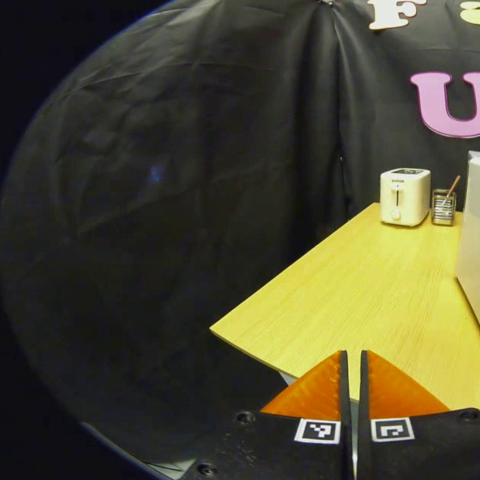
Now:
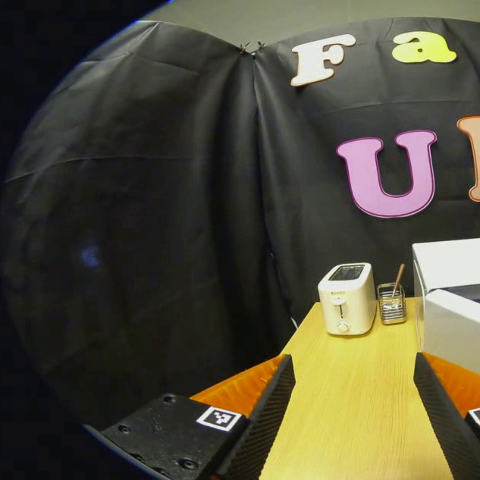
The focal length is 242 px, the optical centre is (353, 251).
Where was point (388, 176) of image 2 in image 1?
[455, 103]
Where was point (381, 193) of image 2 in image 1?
[447, 116]
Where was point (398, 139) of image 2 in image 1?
[465, 76]
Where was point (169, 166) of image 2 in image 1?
[262, 74]
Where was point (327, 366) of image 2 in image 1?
[372, 244]
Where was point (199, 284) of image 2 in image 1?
[276, 167]
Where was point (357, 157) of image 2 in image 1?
[428, 85]
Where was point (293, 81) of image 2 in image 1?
[371, 26]
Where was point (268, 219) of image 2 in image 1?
[344, 127]
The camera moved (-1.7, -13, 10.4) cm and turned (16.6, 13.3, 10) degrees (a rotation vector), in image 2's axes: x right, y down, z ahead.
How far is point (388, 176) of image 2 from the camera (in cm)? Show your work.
In image 1: (455, 103)
Lens distortion: too large to triangulate
Estimated depth ~ 69.0 cm
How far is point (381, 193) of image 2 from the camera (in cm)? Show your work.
In image 1: (447, 116)
Lens distortion: too large to triangulate
Estimated depth ~ 70.7 cm
